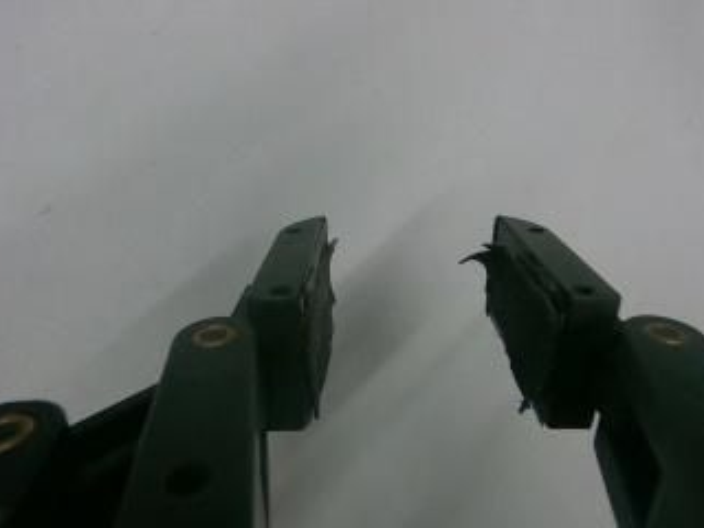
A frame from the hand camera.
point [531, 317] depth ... 8.6 centimetres.
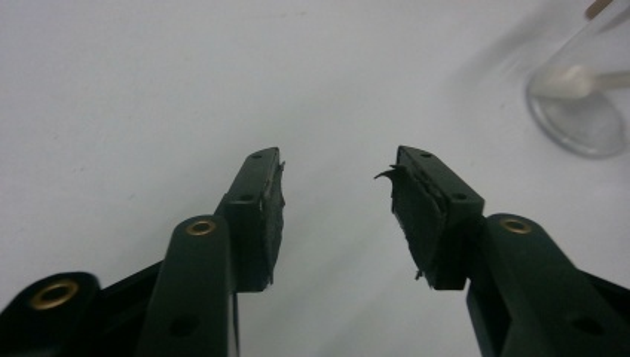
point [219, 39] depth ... 21.1 centimetres.
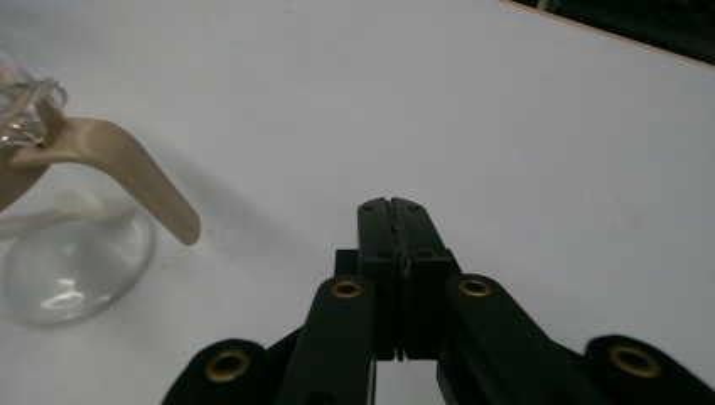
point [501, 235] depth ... 19.6 centimetres.
